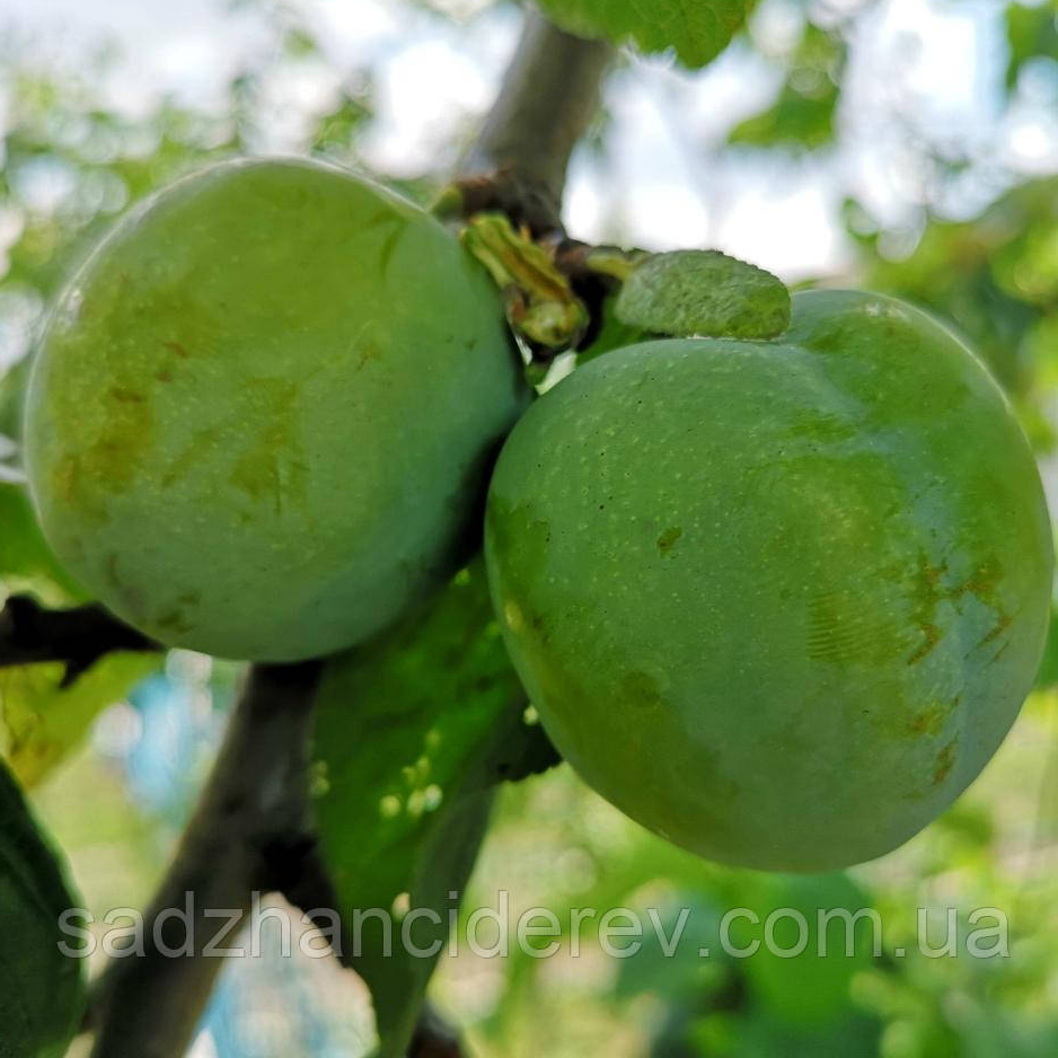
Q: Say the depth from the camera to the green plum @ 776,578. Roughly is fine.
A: 0.14 m
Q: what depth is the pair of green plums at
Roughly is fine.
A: 0.14 m
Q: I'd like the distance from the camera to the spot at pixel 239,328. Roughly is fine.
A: 0.15 m
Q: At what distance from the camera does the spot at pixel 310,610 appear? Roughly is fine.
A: 0.16 m
